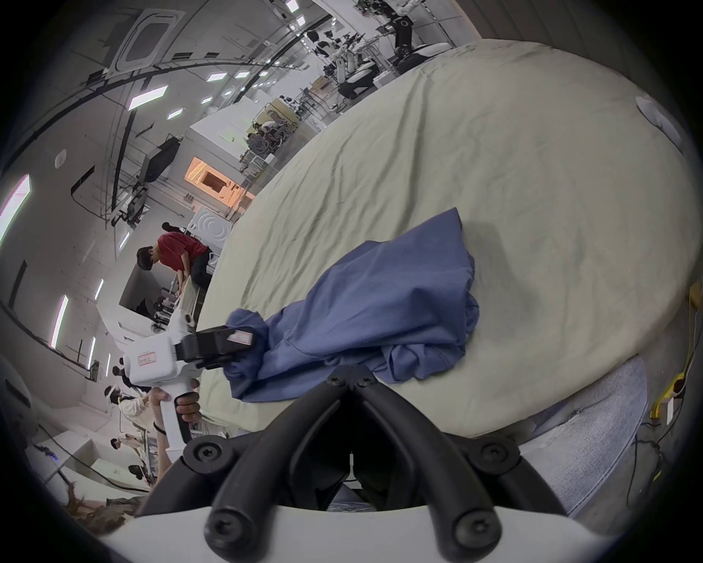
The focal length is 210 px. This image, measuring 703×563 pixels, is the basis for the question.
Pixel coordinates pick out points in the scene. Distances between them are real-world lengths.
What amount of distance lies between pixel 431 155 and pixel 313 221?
0.257 meters

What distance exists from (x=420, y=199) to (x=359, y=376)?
0.239 metres

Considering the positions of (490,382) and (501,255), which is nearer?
(490,382)

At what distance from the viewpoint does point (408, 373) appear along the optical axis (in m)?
0.166

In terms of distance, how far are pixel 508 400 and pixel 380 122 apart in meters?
0.621

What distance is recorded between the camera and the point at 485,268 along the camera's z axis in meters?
0.166

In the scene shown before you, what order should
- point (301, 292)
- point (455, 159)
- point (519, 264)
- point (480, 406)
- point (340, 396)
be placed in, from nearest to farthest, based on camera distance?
point (340, 396)
point (480, 406)
point (519, 264)
point (455, 159)
point (301, 292)

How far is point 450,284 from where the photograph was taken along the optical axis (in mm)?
147

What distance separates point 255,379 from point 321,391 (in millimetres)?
244

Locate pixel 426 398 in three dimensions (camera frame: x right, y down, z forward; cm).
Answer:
(6.4, 9.9, 15.3)

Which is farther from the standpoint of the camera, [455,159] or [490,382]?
[455,159]

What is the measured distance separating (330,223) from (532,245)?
0.314 meters

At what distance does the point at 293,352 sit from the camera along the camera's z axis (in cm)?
23.2

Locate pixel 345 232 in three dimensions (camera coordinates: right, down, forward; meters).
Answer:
(-0.010, -0.079, 0.327)

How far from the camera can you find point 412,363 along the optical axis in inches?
6.33

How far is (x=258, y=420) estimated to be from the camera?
284 mm

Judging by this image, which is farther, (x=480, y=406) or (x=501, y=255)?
(x=501, y=255)

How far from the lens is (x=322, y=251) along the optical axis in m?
0.344

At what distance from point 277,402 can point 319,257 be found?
24.3 centimetres

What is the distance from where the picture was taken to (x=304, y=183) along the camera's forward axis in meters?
0.585

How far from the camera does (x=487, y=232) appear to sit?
6.93 inches

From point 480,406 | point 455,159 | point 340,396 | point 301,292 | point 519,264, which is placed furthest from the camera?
point 301,292

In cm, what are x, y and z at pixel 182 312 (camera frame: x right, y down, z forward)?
(-25.7, 4.6, 24.9)
